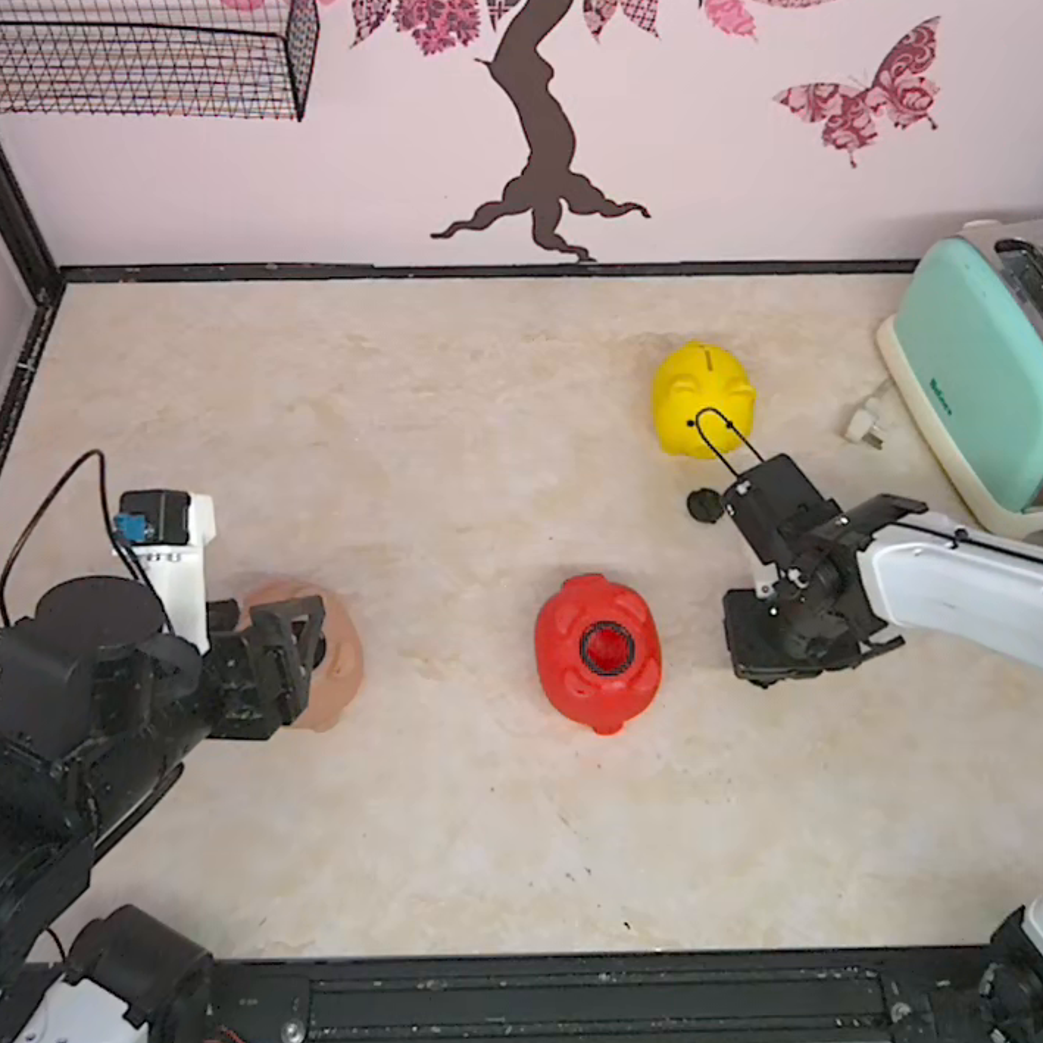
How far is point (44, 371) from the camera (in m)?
1.14
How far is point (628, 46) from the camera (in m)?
1.07
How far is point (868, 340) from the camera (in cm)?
116.6
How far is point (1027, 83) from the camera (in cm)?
113.4
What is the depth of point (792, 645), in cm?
80.4
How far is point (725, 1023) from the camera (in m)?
0.77
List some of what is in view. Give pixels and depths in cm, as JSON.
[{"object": "mint green toaster", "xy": [1039, 365], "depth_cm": 91.6}, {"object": "yellow piggy bank", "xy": [703, 397], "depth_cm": 101.7}, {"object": "black wire basket", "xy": [38, 5], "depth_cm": 96.5}]
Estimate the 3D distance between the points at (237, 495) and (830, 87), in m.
0.74
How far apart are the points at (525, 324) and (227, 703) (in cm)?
66.2
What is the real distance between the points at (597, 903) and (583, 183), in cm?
73.1
